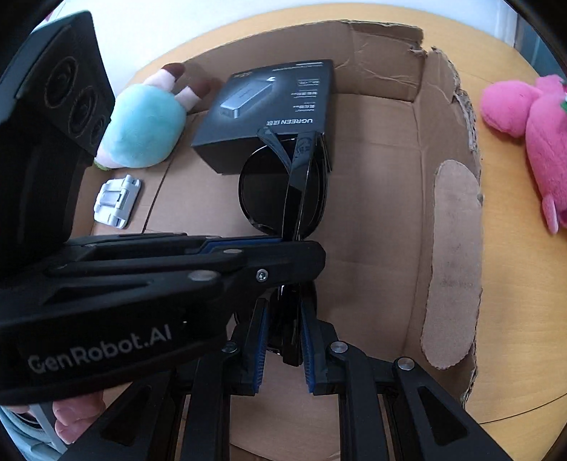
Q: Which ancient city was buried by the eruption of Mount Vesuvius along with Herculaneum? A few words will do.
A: Pompeii, in Roman Italy
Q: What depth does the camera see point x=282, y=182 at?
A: 5.7 inches
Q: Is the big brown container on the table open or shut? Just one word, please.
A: Open
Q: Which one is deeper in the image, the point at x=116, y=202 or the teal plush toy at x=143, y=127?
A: the point at x=116, y=202
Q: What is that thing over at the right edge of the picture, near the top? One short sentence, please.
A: It is a bright pink plush toy.
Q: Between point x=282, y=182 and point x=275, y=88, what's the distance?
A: 2.9 inches
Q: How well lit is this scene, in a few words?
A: Brightly and fairly evenly lit
